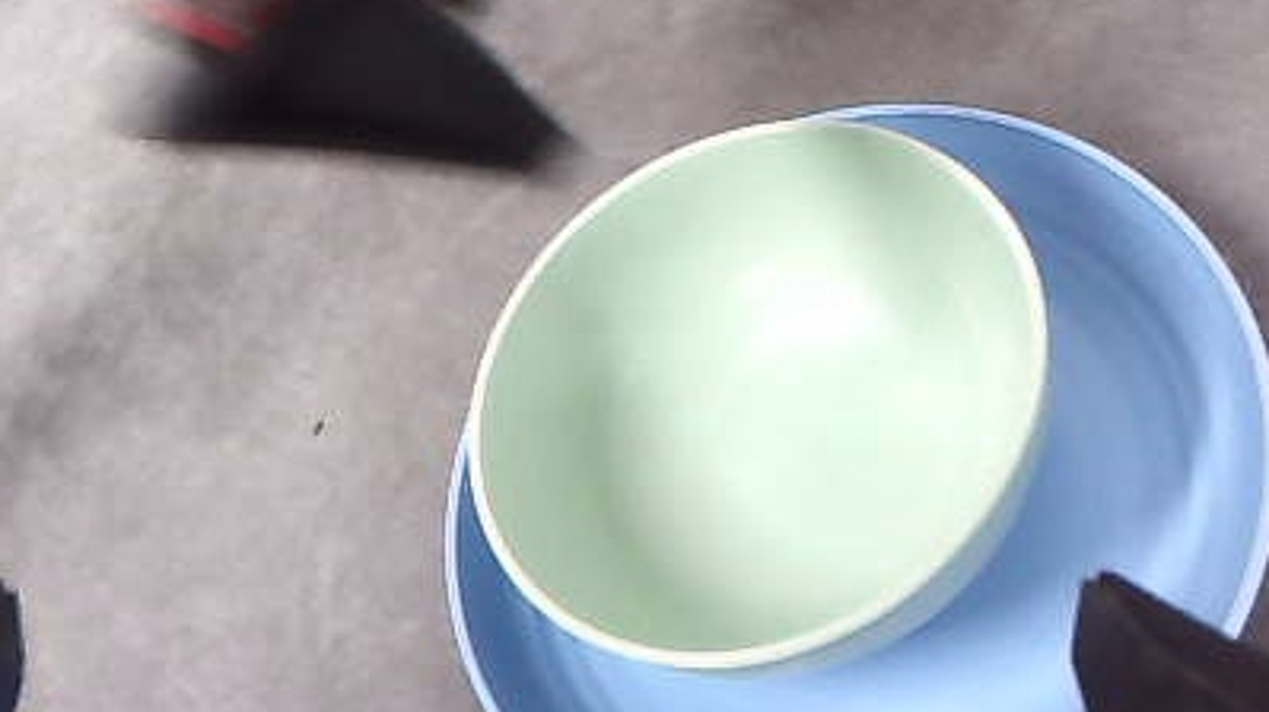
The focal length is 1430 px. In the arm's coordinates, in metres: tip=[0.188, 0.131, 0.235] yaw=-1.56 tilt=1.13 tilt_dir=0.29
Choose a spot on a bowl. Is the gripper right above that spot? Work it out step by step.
Bowl: pixel (761, 386)
Going straight down, the gripper lands: below the picture
Offset right in the picture ≈ -0.048 m
Offset up in the picture ≈ 0.161 m
Picture right, in the arm's axes = (cos(yaw), sin(yaw)) = (cos(-1.56), sin(-1.56)) = (0.011, -1.000)
Picture up, in the arm's axes = (-sin(yaw), cos(yaw)) = (1.000, 0.011)
Move = offset right · picture right + offset up · picture up = -0.048 · (0.011, -1.000) + 0.161 · (1.000, 0.011) = (0.160, 0.050) m
New position = tip + move = (0.188, 0.131) + (0.160, 0.050) = (0.348, 0.181) m
Distance to move = √(0.160² + 0.050²) = 0.168 m
Lined up (within 0.02 m)? 0.168 ≥ 0.02, so no
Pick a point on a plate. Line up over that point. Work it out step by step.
Plate: pixel (1156, 478)
Going straight down, the gripper lands: below the picture
Offset right in the picture ≈ 0.036 m
Offset up in the picture ≈ 0.114 m
Picture right, in the arm's axes = (cos(yaw), sin(yaw)) = (cos(-1.56), sin(-1.56)) = (0.011, -1.000)
Picture up, in the arm's axes = (-sin(yaw), cos(yaw)) = (1.000, 0.011)
Move = offset right · picture right + offset up · picture up = 0.036 · (0.011, -1.000) + 0.114 · (1.000, 0.011) = (0.114, -0.035) m
New position = tip + move = (0.188, 0.131) + (0.114, -0.035) = (0.302, 0.096) m
Distance to move = √(0.114² + (-0.035)²) = 0.119 m
Lined up before the move (within 0.02 m)? 0.119 ≥ 0.02, so no
